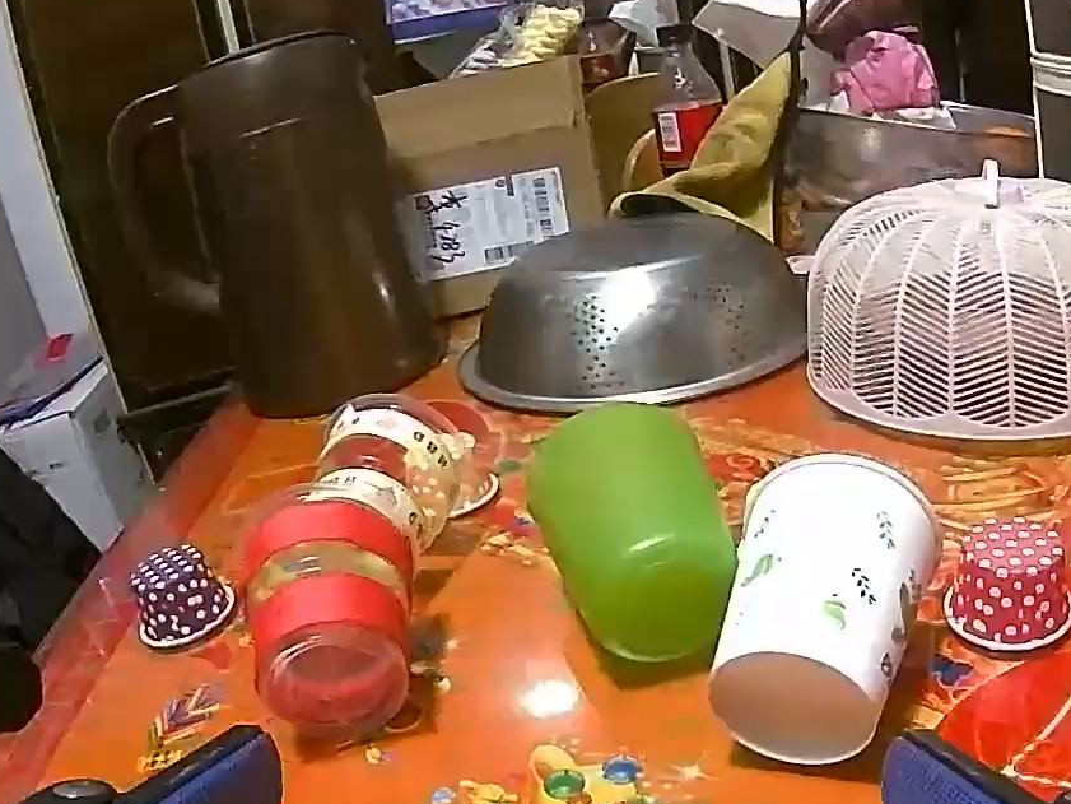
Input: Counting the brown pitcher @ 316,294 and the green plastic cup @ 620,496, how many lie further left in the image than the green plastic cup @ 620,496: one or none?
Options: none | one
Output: one
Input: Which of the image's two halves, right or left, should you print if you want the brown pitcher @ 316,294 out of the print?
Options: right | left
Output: right
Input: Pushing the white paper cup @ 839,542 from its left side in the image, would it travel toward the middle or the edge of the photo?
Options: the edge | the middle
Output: the edge
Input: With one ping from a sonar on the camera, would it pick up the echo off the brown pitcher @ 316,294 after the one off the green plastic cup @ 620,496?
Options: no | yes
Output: yes
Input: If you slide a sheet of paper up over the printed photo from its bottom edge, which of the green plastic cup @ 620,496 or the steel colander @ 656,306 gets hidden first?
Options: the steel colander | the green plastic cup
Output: the green plastic cup
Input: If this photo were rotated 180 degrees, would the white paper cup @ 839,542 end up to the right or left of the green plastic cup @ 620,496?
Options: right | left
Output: left
